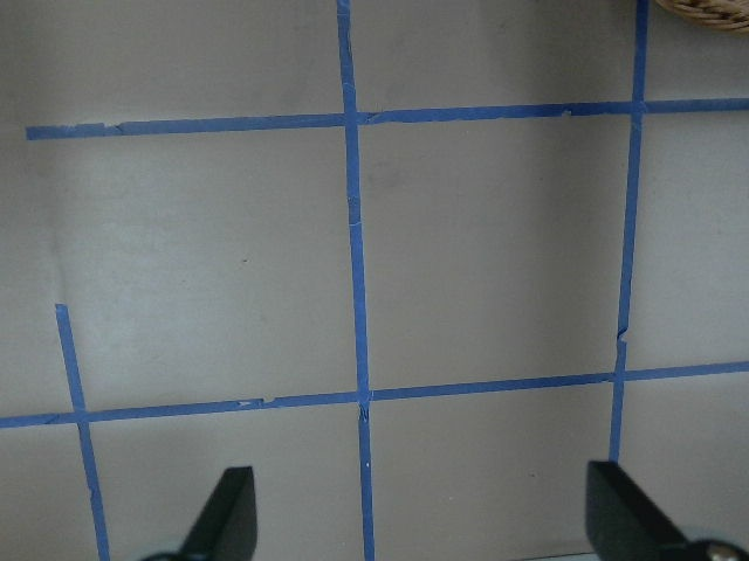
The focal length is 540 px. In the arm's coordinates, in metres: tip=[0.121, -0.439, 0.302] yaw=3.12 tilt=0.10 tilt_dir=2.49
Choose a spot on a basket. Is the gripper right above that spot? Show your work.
Basket: pixel (719, 20)
Where the gripper would land: (363, 291)
Gap right in the picture: about 0.239 m
Gap up in the picture: about 0.192 m
Picture right, in the arm's axes = (cos(yaw), sin(yaw)) = (cos(3.12), sin(3.12)) = (-1.000, 0.022)
Picture up, in the arm's axes = (-sin(yaw), cos(yaw)) = (-0.022, -1.000)
Move = gap right * picture right + gap up * picture up = 0.239 * (-1.000, 0.022) + 0.192 * (-0.022, -1.000) = (-0.243, -0.187) m
Target = tip + move = (0.121, -0.439) + (-0.243, -0.187) = (-0.122, -0.626) m
Distance to move = sqrt((-0.243)^2 + (-0.187)^2) = 0.307 m
Lined up (within 0.02 m)? 0.307 >= 0.02, so no
